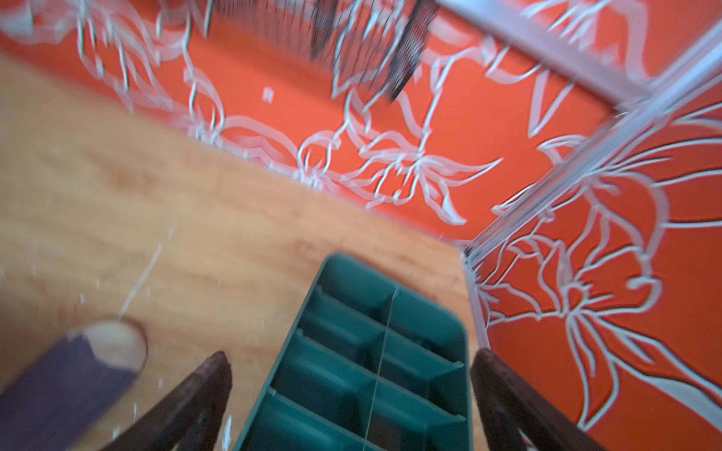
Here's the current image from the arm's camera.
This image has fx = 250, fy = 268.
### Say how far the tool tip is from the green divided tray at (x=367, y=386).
0.265 meters

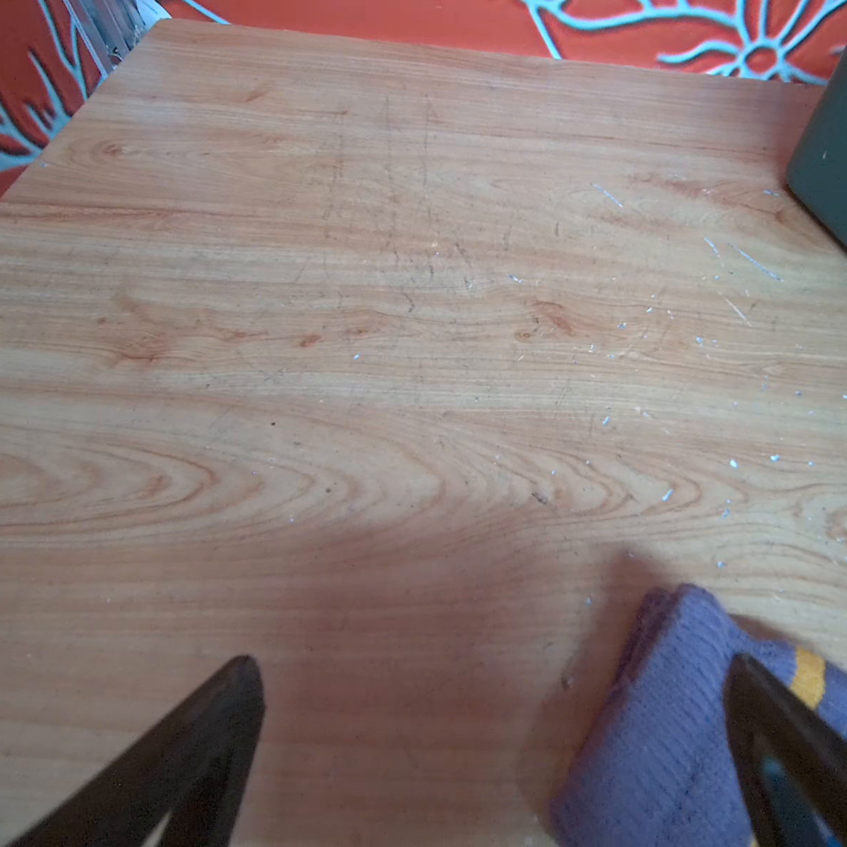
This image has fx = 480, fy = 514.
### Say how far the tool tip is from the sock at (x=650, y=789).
0.072 meters

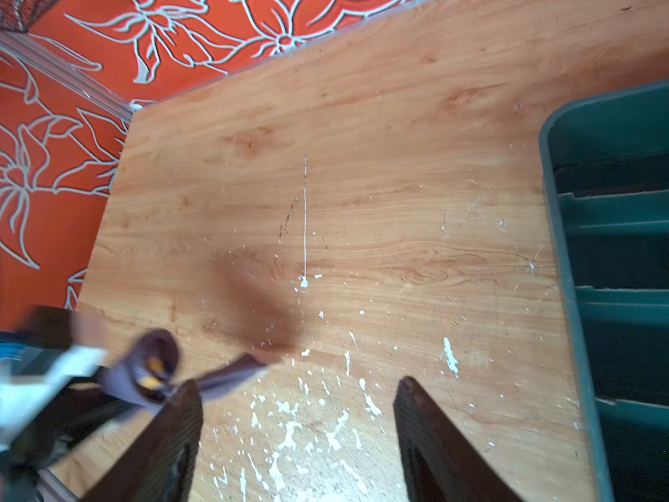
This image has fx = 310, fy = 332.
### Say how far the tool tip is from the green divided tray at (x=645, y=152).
0.330 meters

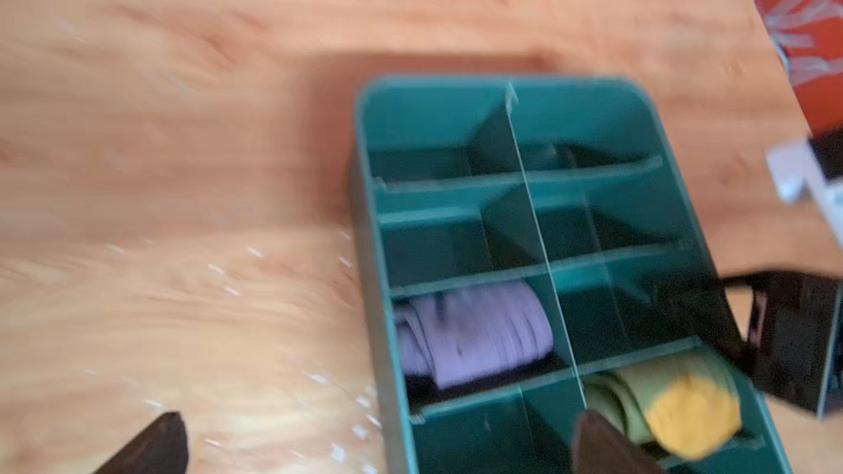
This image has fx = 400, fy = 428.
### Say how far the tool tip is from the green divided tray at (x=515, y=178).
0.217 meters

